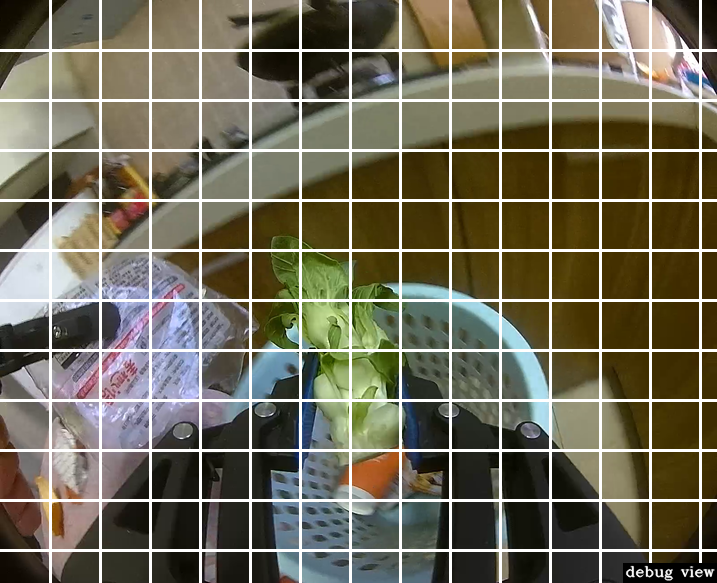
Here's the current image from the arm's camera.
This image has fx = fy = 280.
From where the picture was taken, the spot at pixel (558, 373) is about 52 cm away.
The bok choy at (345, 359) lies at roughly 10 cm from the camera.
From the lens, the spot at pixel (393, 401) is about 10 cm away.
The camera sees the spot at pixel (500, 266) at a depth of 31 cm.
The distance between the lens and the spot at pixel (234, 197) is 23 cm.
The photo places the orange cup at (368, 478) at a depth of 28 cm.
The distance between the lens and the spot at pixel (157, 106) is 58 cm.
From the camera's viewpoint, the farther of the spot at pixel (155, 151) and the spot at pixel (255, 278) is the spot at pixel (155, 151).
